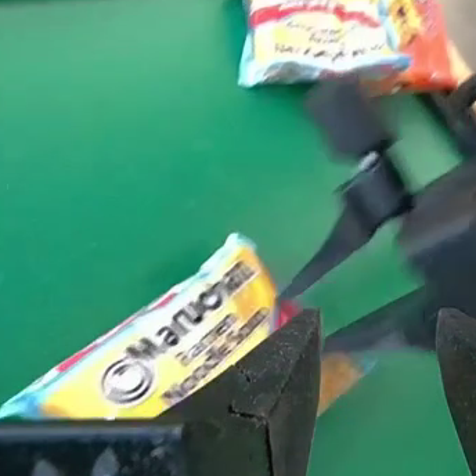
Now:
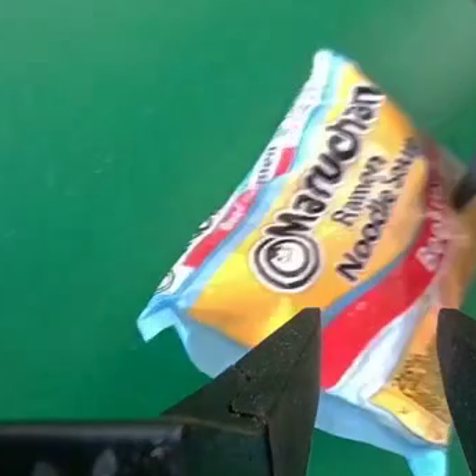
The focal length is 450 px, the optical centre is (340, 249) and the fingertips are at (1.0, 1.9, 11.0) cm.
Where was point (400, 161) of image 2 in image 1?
[249, 322]
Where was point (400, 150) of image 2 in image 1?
[252, 314]
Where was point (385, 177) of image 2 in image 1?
[232, 332]
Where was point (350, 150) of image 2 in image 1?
[214, 305]
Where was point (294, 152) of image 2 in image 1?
[175, 296]
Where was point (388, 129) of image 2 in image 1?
[250, 296]
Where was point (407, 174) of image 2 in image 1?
[249, 334]
